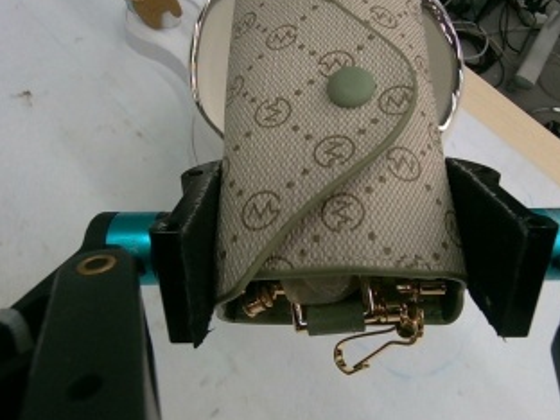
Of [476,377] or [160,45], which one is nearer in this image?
[476,377]

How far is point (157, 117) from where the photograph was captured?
0.854ft

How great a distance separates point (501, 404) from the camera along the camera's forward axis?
20.4 cm

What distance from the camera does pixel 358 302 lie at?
9.4 centimetres

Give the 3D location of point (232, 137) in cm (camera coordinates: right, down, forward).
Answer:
(-1.2, -1.9, 10.3)

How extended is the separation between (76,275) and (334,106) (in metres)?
0.069

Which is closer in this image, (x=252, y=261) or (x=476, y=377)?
(x=252, y=261)

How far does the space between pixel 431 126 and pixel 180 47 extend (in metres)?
0.225

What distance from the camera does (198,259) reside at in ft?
0.284

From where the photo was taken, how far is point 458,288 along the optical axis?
0.306ft

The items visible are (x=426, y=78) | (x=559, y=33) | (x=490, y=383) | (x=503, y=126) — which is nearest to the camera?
(x=426, y=78)

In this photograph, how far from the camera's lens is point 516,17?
154.7cm

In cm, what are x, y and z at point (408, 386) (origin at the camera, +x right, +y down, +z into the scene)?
(6.8, 9.4, 20.2)

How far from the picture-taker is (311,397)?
7.64 inches

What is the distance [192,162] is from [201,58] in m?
0.075

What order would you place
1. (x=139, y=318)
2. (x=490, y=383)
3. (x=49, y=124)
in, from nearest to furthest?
(x=139, y=318) < (x=490, y=383) < (x=49, y=124)

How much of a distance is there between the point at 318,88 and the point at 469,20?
166.9cm

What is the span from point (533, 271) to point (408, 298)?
0.094ft

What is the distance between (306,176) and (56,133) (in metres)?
0.211

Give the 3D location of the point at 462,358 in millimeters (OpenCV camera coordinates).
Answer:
(103, 84, 213)

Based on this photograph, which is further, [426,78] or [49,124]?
[49,124]

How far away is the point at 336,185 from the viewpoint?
91mm

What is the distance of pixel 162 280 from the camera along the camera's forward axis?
8.1 cm
